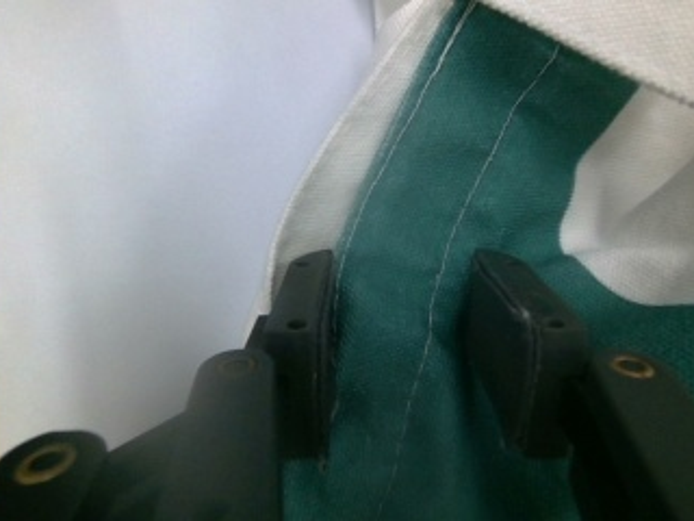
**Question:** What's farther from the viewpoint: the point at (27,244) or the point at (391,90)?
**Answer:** The farther one is the point at (27,244).

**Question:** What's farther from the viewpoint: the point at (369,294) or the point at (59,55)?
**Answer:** The farther one is the point at (59,55).

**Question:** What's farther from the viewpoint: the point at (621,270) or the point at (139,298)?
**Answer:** The farther one is the point at (139,298).

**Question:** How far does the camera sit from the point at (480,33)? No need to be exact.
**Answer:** Estimated at 9cm.

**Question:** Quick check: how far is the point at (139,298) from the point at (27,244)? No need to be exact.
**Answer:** roughly 3cm

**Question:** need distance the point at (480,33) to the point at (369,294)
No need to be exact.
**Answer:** Approximately 6cm.

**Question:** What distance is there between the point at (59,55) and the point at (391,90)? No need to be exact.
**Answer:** I get 10cm.

